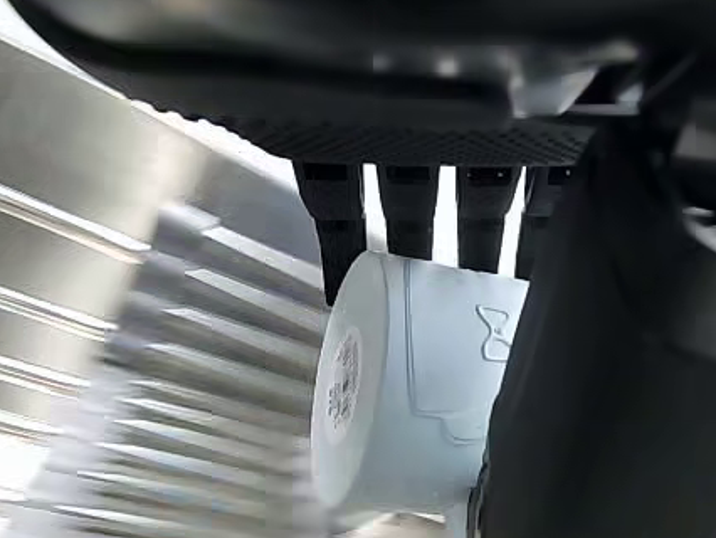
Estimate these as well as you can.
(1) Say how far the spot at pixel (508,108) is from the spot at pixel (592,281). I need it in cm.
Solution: 2.0
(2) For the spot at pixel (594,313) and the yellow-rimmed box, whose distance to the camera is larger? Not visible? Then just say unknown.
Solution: unknown
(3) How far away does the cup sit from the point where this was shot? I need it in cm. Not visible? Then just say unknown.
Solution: 9.2
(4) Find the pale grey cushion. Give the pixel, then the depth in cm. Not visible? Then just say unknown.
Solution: unknown
